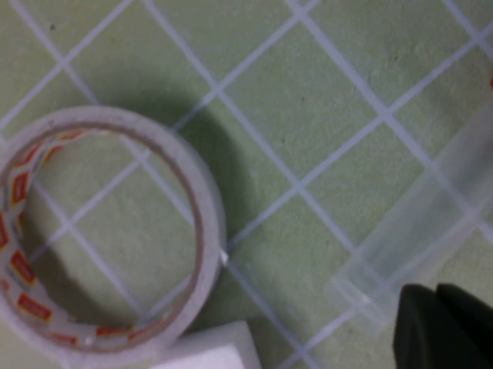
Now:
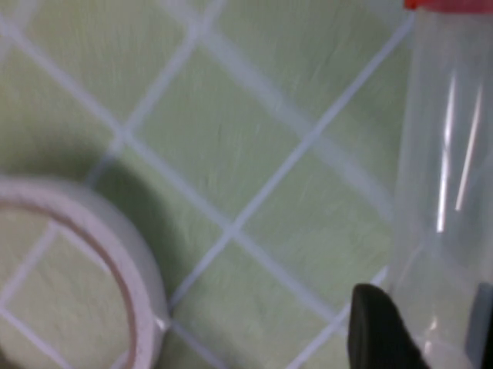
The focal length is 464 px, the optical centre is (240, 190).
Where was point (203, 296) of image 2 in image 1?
[262, 243]
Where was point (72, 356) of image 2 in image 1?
[131, 280]
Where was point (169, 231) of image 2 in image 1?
[241, 178]
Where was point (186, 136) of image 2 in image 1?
[272, 91]
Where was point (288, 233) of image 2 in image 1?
[352, 196]
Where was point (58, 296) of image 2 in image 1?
[128, 223]
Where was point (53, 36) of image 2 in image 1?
out of view
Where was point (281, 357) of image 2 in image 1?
[325, 311]
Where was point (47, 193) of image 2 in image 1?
[144, 120]
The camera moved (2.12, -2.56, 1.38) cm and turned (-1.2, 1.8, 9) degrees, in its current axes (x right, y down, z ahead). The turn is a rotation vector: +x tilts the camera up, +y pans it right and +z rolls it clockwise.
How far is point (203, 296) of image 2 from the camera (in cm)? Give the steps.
Match in image 1: (262, 243)
Lens distortion: small
Corrected for the turn = (262, 243) rotated by (1.2, -1.8, -9) degrees = (255, 230)
Disparity in y = 230 - 296 = -66 px
Pixels from centre = 230 - 190 = 40 px
Depth = (focal length * move down - pixels from centre * move ahead) / disparity = (464 * (-2.56) - 40 * 1.38) / (-66) = (-1187.84 - 55.2) / (-66) = -1243.04 / (-66) = 18.8 cm
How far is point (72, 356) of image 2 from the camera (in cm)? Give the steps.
Match in image 1: (131, 280)
Lens distortion: small
Corrected for the turn = (131, 280) rotated by (1.2, -1.8, -9) degrees = (131, 288)
Disparity in y = 288 - 356 = -68 px
Pixels from centre = 288 - 190 = 98 px
Depth = (focal length * move down - pixels from centre * move ahead) / disparity = (464 * (-2.56) - 98 * 1.38) / (-68) = (-1187.84 - 135.24) / (-68) = -1323.08 / (-68) = 19.5 cm
